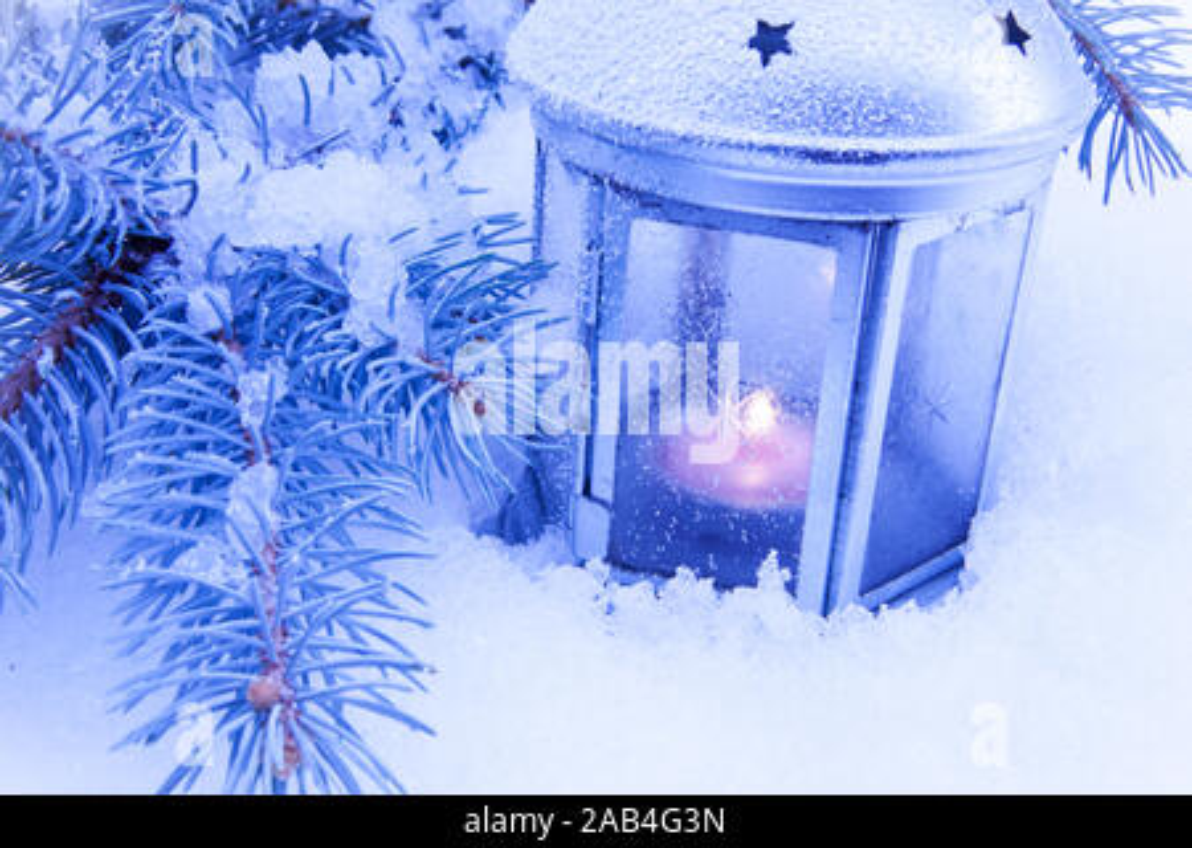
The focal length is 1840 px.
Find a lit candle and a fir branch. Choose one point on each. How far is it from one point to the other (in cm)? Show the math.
Lit candle: at (750, 459), depth: about 50.9 cm
Fir branch: at (258, 544), depth: about 38.1 cm
Difference across the image: about 11.4 cm
Depth difference = 50.9 - 38.1 = 12.8 cm
Total distance = sqrt(difference across the image^2 + depth difference^2) = sqrt(11.4^2 + 12.8^2) = 17.1 cm
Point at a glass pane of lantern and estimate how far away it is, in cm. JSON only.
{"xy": [944, 396], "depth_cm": 50.1}
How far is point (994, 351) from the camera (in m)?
0.507
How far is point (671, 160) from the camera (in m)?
0.444
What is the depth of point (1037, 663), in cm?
46.1
